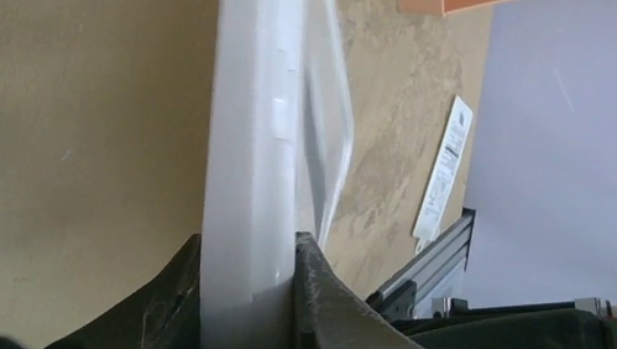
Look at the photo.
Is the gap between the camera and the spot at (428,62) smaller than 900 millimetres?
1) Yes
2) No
1)

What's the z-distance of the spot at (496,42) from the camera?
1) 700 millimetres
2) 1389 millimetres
1)

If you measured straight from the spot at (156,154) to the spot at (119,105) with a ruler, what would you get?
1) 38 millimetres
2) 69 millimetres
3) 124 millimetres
1)

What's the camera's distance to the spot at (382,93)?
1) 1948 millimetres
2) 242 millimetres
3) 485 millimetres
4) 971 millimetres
3)

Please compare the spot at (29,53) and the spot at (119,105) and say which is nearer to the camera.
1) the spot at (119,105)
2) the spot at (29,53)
2)

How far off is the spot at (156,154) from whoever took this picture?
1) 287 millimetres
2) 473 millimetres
1)

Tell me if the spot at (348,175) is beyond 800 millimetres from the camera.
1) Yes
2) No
2)

